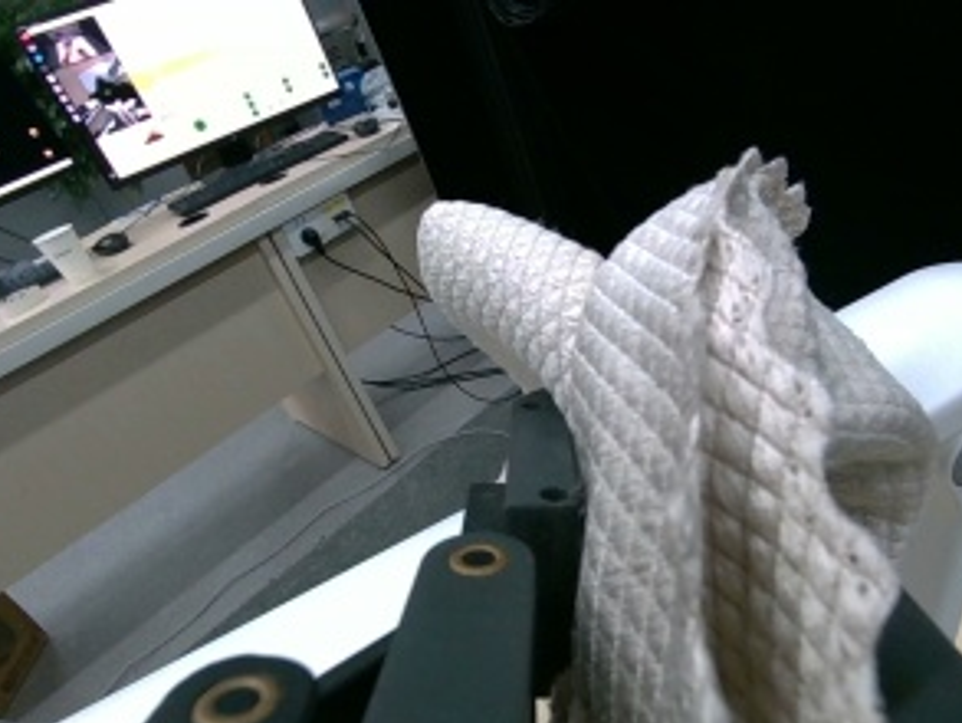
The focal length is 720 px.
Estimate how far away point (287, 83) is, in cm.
180.2
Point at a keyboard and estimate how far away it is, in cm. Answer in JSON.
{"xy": [274, 159], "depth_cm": 173.0}
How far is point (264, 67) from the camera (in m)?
1.757
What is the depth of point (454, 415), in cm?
202.0
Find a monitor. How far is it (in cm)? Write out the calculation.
Pixel: (172, 73)
Endpoints: (64, 107), (315, 32)
Size in pixels = sqrt((315 - 64)^2 + (107 - 32)^2) = 262 px
Real size ≈ 60.1 cm
Depth = focal length * real size / size in pixels = 720 * 60.1 / 262 = 165.2 cm
